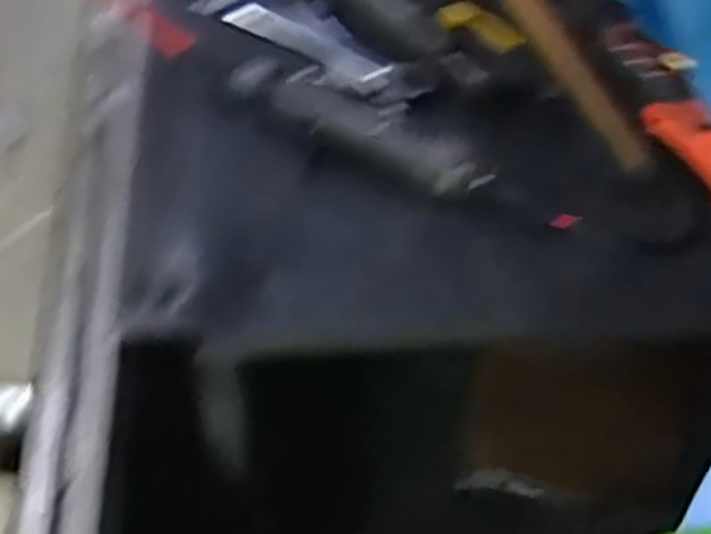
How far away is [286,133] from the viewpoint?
2.156ft

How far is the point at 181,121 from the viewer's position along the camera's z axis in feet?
2.198

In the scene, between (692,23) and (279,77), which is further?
(279,77)

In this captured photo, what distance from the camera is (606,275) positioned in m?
0.610

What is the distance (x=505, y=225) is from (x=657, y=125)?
0.135 metres

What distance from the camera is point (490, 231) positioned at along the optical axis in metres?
0.620

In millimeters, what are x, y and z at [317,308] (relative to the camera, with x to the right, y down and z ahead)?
(-24, 26, 606)

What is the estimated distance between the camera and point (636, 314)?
2.031 feet

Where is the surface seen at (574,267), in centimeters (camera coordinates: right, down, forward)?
(14.2, 0.0, 61.1)

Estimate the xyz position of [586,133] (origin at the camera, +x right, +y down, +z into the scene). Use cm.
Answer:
(15.7, -9.1, 64.2)

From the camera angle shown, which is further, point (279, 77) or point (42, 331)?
point (279, 77)

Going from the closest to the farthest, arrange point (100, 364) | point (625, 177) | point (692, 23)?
point (692, 23) → point (100, 364) → point (625, 177)

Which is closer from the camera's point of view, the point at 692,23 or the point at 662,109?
the point at 692,23

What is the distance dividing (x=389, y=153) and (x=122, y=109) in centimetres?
20.2

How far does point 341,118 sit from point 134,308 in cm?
18.6

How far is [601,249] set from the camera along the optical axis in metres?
0.610

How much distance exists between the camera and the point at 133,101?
0.695m

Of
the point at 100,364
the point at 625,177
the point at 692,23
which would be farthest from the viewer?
the point at 625,177

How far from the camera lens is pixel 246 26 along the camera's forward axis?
2.388 feet

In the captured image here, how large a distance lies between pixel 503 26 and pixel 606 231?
7.36 inches

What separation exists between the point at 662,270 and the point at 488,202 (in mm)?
121

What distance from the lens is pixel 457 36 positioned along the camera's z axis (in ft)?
2.289

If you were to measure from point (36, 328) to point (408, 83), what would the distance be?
0.989 ft
